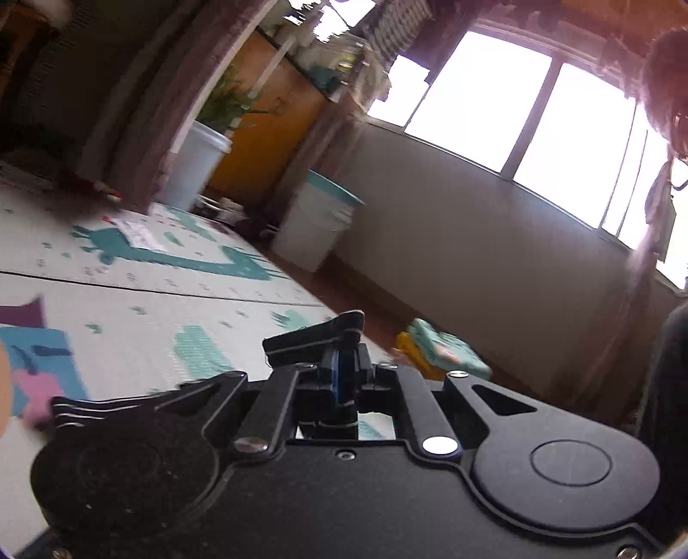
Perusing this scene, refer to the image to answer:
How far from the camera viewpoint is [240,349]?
22.55 inches

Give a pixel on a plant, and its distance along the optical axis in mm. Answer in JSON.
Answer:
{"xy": [196, 165], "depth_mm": 1128}

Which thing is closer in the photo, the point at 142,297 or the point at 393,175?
the point at 142,297

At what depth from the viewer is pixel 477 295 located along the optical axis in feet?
5.032

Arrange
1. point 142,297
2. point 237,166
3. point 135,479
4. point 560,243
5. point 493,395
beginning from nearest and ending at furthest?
point 135,479
point 493,395
point 142,297
point 560,243
point 237,166

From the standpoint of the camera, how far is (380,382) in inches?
4.10

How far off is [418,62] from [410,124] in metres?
0.474

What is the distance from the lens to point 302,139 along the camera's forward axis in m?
1.928

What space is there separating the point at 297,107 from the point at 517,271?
155.6cm

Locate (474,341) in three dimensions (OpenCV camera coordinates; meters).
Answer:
(0.641, 0.306, 1.510)

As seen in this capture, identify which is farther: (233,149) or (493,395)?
(233,149)

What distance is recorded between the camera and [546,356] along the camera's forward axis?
128.9 centimetres

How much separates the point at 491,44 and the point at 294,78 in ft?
4.681

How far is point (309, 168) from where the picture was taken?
1.938 m

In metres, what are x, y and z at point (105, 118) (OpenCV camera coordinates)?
(-0.637, -0.428, 0.580)

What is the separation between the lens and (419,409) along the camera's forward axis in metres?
0.075

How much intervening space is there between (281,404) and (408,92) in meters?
2.266

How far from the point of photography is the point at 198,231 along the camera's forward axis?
107.6 centimetres
